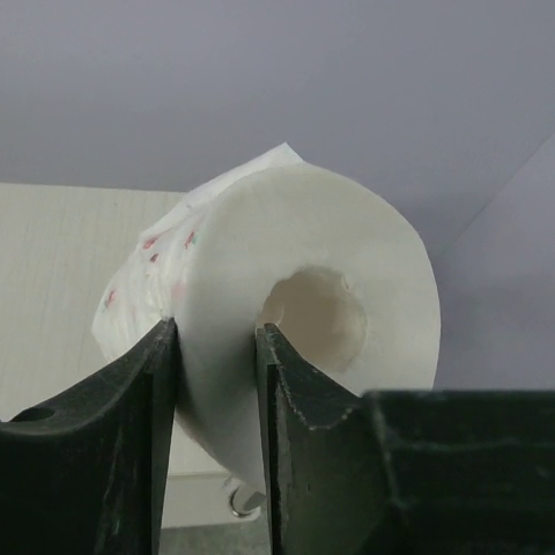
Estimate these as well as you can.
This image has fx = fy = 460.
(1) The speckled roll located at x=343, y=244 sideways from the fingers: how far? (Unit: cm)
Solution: 4.0 cm right
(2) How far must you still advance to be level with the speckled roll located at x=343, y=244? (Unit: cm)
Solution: 2.6 cm
